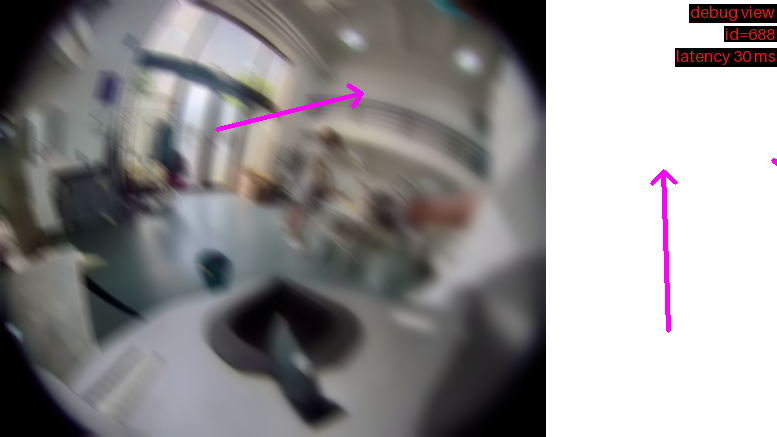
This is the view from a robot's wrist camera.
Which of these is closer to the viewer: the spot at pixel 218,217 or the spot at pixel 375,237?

The spot at pixel 218,217

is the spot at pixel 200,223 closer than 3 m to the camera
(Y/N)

Y

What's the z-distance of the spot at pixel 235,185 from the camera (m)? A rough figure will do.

Around 3.3 m

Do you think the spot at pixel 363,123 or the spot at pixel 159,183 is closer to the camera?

The spot at pixel 159,183

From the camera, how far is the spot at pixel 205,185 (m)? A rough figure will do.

Around 2.8 m

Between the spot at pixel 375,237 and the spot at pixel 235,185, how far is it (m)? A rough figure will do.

Around 4.1 m

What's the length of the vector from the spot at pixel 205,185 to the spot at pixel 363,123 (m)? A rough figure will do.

Around 4.6 m

